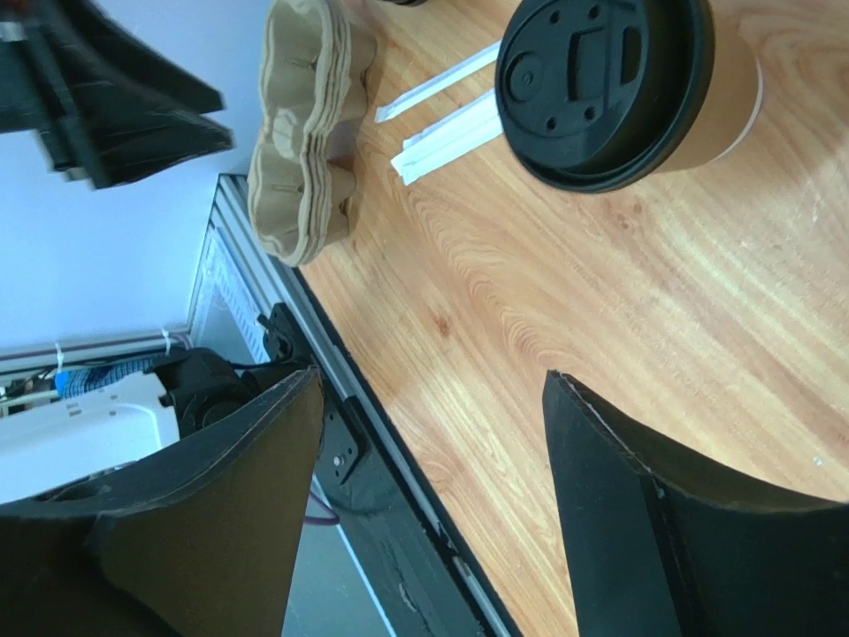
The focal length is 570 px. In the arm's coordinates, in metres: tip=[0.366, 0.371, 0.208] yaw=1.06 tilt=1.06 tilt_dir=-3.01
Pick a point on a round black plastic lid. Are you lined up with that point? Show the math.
Round black plastic lid: pixel (602, 73)
Where the gripper would land if lowered straight down: (723, 320)
Offset right in the picture: about -0.006 m
Offset up in the picture: about 0.096 m
Picture right, in the arm's axes = (cos(yaw), sin(yaw)) = (cos(1.06), sin(1.06)) = (0.489, 0.872)
Picture up, in the arm's axes = (-sin(yaw), cos(yaw)) = (-0.872, 0.489)
Move = offset right * picture right + offset up * picture up = -0.006 * (0.489, 0.872) + 0.096 * (-0.872, 0.489) = (-0.087, 0.042) m
Target = tip + move = (0.366, 0.371) + (-0.087, 0.042) = (0.279, 0.413) m
Length of the move = sqrt((-0.087)^2 + 0.042^2) = 0.097 m
Lined up (within 0.02 m)? 0.097 >= 0.02, so no
